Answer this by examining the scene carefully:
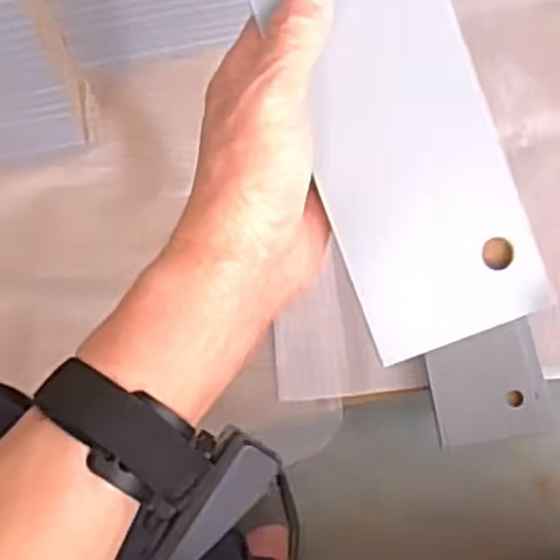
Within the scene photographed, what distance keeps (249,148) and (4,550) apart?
0.173 meters

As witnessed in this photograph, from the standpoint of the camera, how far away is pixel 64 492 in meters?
0.300

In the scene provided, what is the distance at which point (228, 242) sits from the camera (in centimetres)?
33.2

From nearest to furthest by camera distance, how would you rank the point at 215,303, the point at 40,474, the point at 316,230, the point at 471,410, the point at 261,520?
the point at 40,474, the point at 215,303, the point at 316,230, the point at 471,410, the point at 261,520

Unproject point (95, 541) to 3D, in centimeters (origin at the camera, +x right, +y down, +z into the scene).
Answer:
(-6.8, 9.7, 31.0)

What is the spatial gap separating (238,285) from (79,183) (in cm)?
44.1

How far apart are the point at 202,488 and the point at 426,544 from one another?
0.512 meters

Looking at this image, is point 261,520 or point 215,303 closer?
point 215,303

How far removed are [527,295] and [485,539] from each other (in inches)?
19.62

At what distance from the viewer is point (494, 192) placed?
36.2cm

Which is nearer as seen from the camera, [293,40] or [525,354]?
[293,40]

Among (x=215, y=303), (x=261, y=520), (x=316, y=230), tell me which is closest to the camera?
(x=215, y=303)

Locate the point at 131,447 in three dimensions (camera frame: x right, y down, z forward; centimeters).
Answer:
(-5.4, 6.2, 30.8)

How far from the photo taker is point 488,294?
1.187 ft

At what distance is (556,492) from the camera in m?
0.780

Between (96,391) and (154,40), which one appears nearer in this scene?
(96,391)

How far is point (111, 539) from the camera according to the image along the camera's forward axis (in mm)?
317

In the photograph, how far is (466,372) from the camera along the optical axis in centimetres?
65.7

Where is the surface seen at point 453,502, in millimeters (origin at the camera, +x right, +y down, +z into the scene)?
(171, 218, 800)

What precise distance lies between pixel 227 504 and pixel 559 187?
0.495 metres

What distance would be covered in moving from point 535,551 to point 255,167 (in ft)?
1.920

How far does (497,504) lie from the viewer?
791 millimetres

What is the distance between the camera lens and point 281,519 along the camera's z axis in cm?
74.9
